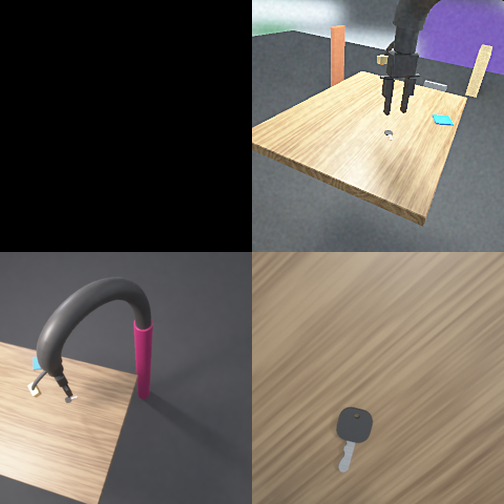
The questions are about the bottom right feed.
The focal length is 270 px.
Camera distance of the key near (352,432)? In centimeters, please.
~20.3 cm

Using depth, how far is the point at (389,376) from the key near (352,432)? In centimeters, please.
~5.0 cm

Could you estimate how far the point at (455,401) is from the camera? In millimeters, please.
~209 mm

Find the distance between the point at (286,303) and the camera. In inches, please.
~7.2 in

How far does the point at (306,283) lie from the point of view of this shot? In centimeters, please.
~18.3 cm

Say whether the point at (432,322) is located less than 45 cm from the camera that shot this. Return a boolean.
true

